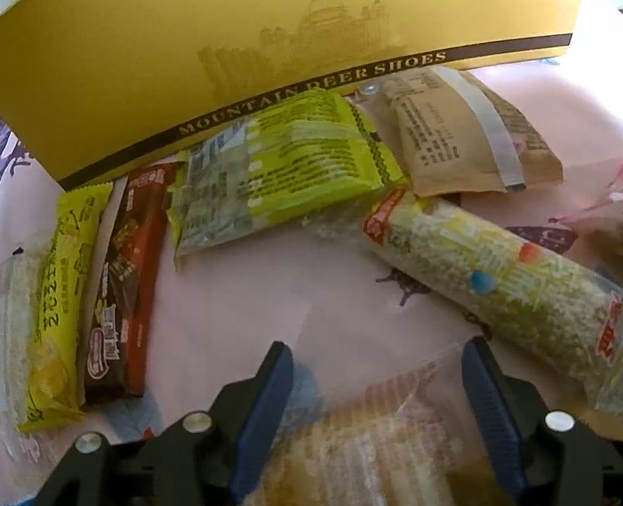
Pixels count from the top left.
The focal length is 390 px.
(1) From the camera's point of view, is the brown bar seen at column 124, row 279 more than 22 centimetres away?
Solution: no
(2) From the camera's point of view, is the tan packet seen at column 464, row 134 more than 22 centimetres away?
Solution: no
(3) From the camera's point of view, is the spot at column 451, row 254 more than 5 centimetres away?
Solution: yes
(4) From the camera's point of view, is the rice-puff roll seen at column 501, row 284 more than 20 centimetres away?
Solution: no
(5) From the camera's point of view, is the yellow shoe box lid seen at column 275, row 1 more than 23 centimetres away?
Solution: no
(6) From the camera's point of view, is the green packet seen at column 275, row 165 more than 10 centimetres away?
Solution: yes
